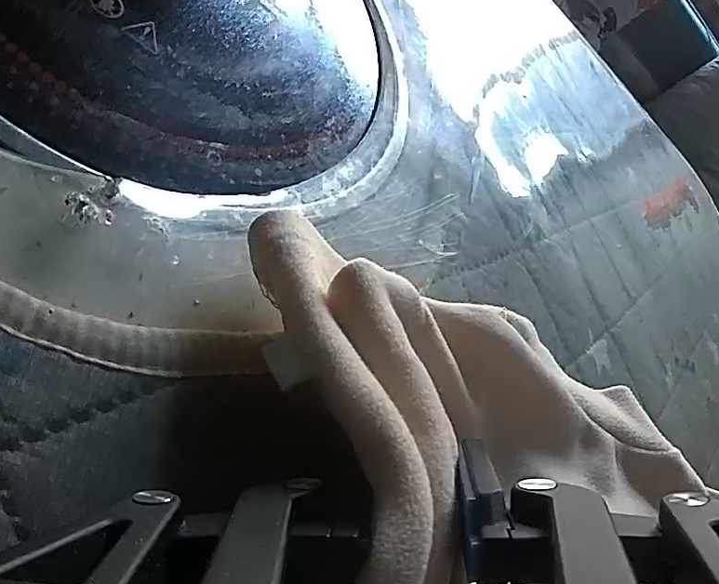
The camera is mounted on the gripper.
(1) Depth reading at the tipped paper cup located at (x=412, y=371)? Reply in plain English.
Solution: I can't see the tipped paper cup here.
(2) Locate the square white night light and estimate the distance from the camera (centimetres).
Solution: I can't find the square white night light in this picture.
(3) Depth reading at the cream garment located at (x=415, y=378)? Reply in plain English.
Solution: It's 14.1 centimeters away.
(4) What distance separates the spot at (x=37, y=76) from the camera? Reply in plain English.
Solution: That's 15.7 centimeters.
(5) Give me the depth of the spot at (x=263, y=102). Reply in plain English.
Solution: About 21.8 centimeters.
